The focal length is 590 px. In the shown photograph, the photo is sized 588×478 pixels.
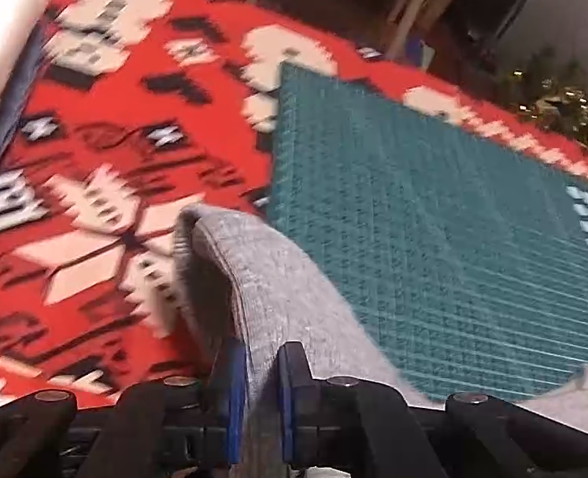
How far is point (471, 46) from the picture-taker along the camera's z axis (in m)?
1.69

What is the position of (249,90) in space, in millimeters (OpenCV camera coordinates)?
(-28, -96, 369)

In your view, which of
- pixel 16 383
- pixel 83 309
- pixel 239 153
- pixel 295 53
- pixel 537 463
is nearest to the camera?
pixel 537 463

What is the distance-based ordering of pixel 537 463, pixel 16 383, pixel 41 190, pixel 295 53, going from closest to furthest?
pixel 537 463, pixel 16 383, pixel 41 190, pixel 295 53

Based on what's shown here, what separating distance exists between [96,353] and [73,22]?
233 millimetres

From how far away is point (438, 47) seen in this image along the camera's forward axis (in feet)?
5.55

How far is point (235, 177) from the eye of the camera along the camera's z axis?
0.32 meters

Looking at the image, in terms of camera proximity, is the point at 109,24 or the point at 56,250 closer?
the point at 56,250

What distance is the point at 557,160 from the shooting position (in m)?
0.48

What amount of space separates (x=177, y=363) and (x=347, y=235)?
12.4 cm

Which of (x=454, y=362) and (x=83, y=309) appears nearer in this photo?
(x=83, y=309)

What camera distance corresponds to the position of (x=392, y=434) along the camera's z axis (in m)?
0.08

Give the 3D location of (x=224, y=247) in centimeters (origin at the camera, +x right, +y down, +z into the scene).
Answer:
(-2.2, 0.3, 18.3)

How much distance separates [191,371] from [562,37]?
1740 mm

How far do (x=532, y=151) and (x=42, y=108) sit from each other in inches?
15.27

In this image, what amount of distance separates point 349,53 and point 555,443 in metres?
0.41

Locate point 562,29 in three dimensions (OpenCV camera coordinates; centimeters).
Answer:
(82.2, -62.6, 157.0)

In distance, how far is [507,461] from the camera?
0.242ft

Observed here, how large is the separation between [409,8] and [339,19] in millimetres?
330

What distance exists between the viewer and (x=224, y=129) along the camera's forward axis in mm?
337

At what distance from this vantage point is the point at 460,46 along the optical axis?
5.679 ft

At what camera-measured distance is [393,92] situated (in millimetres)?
440

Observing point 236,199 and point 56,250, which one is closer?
point 56,250
